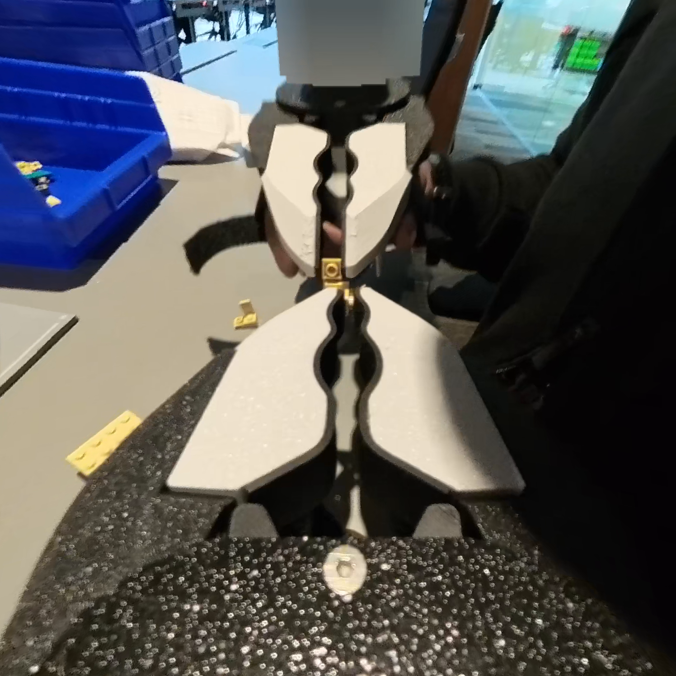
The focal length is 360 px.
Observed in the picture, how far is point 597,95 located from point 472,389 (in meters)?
0.285

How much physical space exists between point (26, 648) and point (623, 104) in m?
0.299

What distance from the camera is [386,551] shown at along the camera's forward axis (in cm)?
5.2

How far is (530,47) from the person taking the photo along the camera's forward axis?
3795 mm

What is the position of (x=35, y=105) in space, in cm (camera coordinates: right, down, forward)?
(-31.9, -24.7, 38.5)

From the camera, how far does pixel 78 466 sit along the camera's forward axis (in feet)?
0.595

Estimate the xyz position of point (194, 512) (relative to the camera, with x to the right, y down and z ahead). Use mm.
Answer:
(-23, 28, 62)

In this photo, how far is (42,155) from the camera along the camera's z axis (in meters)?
0.418

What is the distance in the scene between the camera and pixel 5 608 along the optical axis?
154 mm

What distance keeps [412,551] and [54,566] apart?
5.2 cm

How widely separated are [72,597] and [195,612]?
0.063 ft

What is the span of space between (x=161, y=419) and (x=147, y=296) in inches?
9.60

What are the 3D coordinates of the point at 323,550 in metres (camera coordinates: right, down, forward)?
(-0.002, 0.030, 0.053)

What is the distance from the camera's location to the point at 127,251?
32.8 centimetres

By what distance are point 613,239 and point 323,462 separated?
0.660ft

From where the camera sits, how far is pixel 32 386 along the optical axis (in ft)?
0.738

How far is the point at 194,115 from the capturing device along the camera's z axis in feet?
1.555

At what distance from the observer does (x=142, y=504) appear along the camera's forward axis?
0.063m
